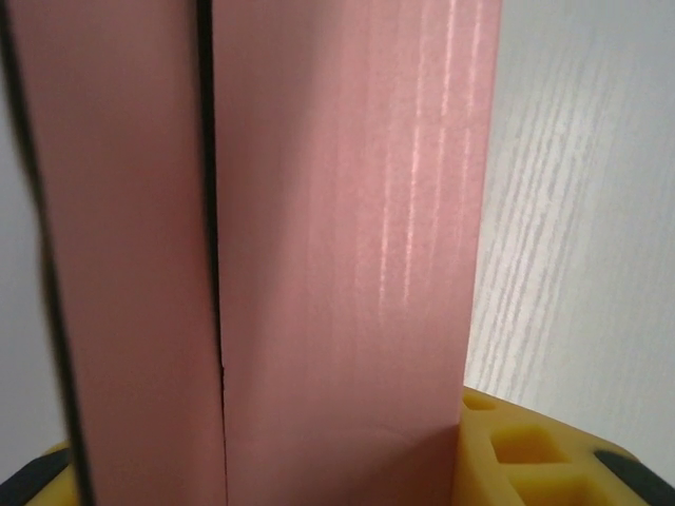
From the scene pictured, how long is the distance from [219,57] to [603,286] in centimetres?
18.5

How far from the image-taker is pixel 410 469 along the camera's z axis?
6.9cm

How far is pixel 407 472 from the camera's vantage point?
0.07 metres

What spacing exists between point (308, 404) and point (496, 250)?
0.13 meters

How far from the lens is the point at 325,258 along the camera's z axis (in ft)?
0.21

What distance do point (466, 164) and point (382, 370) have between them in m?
0.04

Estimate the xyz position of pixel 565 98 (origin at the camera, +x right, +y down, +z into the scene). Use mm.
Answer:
(98, -65, 172)

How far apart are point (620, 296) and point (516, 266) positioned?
0.162ft

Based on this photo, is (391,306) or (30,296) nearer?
(391,306)

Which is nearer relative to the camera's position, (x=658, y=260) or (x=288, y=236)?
(x=288, y=236)

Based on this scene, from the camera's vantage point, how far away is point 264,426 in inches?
2.62

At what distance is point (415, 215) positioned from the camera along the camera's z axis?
6.3cm

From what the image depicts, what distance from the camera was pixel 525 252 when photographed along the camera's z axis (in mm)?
176

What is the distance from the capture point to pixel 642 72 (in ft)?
0.57

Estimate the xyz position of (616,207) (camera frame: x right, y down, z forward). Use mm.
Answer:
(122, -20, 176)

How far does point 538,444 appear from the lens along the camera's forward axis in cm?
6.8

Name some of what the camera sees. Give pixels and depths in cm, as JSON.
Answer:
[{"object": "box", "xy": [338, 253], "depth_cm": 6.3}]
